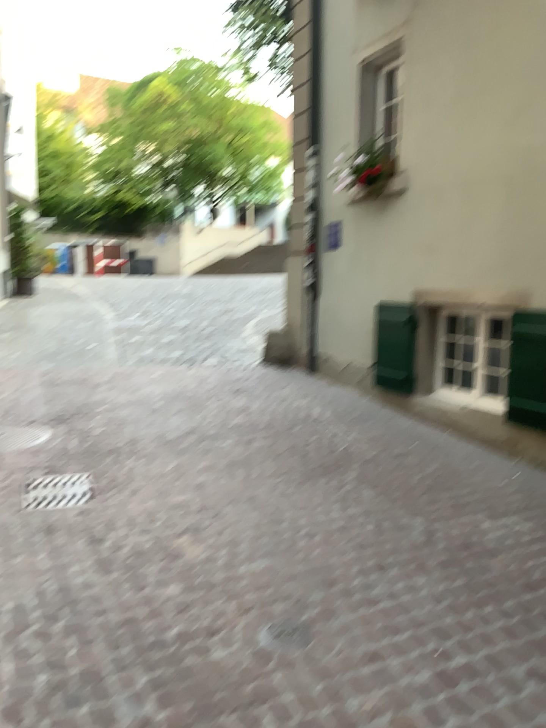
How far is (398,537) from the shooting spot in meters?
3.25

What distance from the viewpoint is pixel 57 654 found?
2240 mm

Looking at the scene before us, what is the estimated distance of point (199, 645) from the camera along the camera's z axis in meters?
2.32

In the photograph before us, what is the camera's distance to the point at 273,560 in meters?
2.98

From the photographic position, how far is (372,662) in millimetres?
2252

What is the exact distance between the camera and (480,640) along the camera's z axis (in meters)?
2.39

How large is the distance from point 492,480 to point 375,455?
865 millimetres

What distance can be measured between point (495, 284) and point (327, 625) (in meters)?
3.09

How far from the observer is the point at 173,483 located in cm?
394

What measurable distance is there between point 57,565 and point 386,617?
60.3 inches

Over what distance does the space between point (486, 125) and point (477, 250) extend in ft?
3.00

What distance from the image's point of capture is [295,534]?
10.7 feet

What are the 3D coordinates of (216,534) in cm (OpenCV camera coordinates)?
(-31, 92, 324)

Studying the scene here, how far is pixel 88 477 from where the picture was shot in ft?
13.1

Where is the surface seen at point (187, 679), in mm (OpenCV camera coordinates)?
(-303, 1113, 2137)

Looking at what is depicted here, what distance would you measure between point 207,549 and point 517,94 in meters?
3.66

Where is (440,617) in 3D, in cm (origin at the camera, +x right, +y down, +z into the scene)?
(69, 106, 253)
